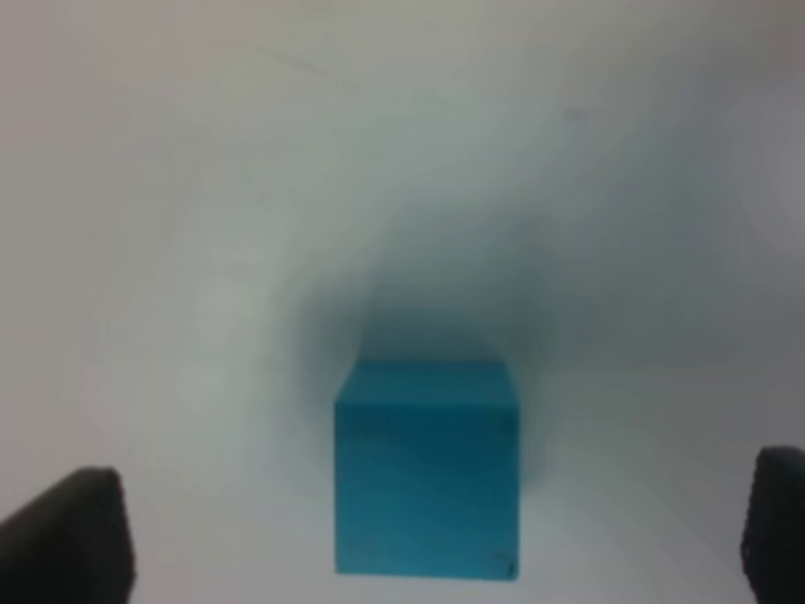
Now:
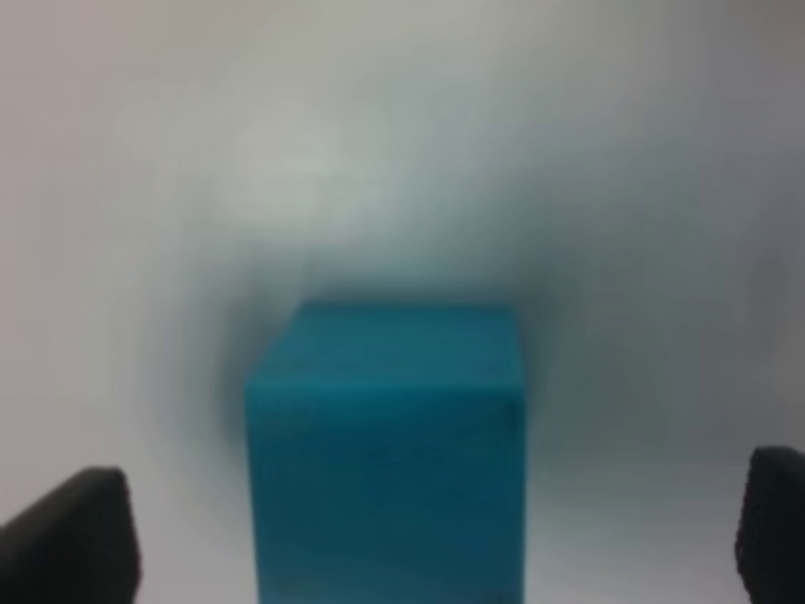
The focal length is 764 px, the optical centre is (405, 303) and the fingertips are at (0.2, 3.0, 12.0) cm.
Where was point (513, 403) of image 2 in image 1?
[511, 417]
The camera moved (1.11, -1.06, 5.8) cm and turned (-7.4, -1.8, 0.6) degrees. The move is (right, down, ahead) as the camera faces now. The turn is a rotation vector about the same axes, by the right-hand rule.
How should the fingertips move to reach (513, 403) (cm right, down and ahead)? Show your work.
Match in image 1: (511, 417)
Lens distortion: small
Without the rotation = (511, 417) rotated by (7.4, 1.8, -0.6) degrees = (535, 317)
Parallax in y = 317 - 403 = -86 px
Pixels from centre = 317 - 303 = 14 px
Depth = (focal length * move down - pixels from centre * move ahead) / parallax = (764 * (-1.06) - 14 * 5.8) / (-86) = (-809.84 - 81.2) / (-86) = -891.04 / (-86) = 10.4 cm
Right of the camera = (x - centre x) * depth / focal length = (513 - 405) * 10.4 / 764 = 1.5 cm
Down from the camera = (y - centre y) * depth / focal length = (403 - 303) * 10.4 / 764 = 1.4 cm
From the fingertips = (right, down, depth) - fingertips = (1.5, 1.4, 10.4) - (0.2, 3.0, 12.0) = (1.3, -1.6, -1.6) cm
If I closed now, would that point be between the fingertips? no
